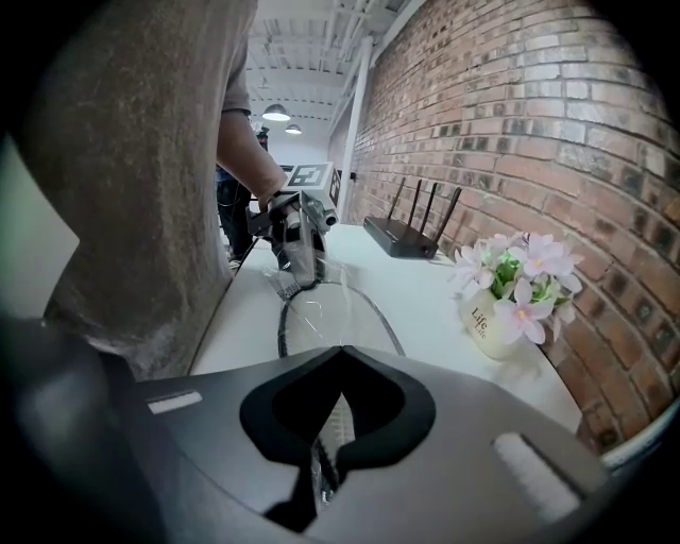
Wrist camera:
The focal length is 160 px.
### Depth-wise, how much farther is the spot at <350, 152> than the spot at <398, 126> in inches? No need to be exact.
24 in more distance.

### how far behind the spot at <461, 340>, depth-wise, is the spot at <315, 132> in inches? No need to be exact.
By about 131 in.

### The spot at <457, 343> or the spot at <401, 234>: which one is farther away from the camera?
It's the spot at <401, 234>.

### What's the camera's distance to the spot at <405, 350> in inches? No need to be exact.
Approximately 8 in.

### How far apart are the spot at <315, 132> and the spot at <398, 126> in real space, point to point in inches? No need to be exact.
Around 162 in, point to point.

